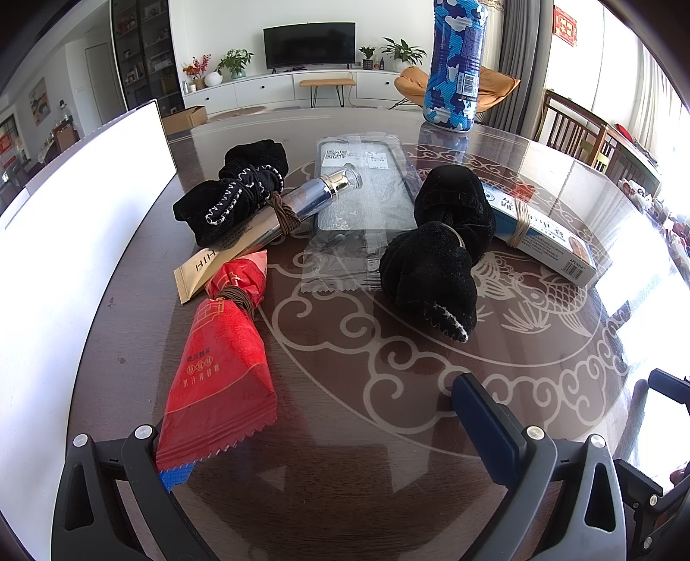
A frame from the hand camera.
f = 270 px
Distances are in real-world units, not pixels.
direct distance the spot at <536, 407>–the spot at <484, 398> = 5.6 centimetres
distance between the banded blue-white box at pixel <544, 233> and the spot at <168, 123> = 304.3 centimetres
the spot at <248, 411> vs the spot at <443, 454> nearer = The spot at <248, 411>
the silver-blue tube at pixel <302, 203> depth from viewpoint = 15.4 centimetres
